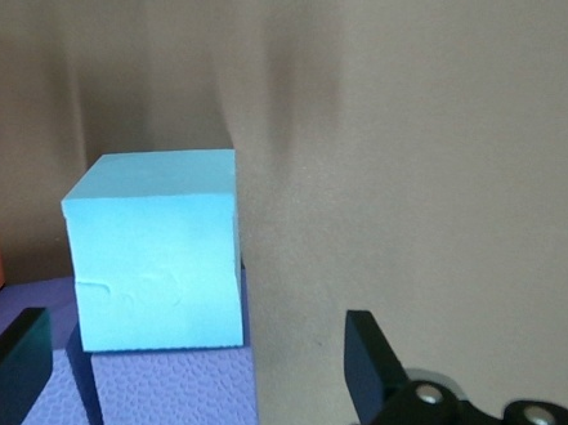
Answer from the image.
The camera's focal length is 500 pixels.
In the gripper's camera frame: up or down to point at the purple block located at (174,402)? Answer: Down.
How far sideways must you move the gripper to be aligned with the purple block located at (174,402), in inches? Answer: 0.4 inches left.
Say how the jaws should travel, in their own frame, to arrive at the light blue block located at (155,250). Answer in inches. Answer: 0.6 inches left, 1.1 inches up, 0.2 inches forward.
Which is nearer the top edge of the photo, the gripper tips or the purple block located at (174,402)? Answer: The gripper tips.
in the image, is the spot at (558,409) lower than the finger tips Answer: Yes.
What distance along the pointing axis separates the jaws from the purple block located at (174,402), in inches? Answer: 0.5 inches.
